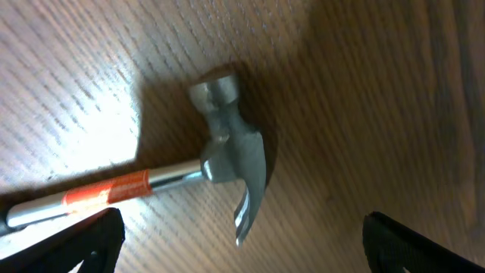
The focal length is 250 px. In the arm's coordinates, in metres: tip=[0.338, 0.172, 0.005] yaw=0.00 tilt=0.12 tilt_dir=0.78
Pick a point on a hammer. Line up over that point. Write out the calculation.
Hammer: pixel (231, 161)
Spot straight below the gripper: (240, 211)
Offset right in the picture ≈ -0.004 m
Offset up in the picture ≈ 0.026 m
Picture right, in the arm's axes = (cos(yaw), sin(yaw)) = (cos(0.00), sin(0.00)) = (1.000, 0.000)
Picture up, in the arm's axes = (-sin(yaw), cos(yaw)) = (0.000, 1.000)
Move = offset right · picture right + offset up · picture up = -0.004 · (1.000, 0.000) + 0.026 · (0.000, 1.000) = (-0.004, 0.026) m
Goal = tip + move = (0.338, 0.172) + (-0.004, 0.026) = (0.334, 0.198) m
Distance to move = √((-0.004)² + 0.026²) = 0.026 m
Lined up before moving (within 0.02 m)? 0.026 ≥ 0.02, so no
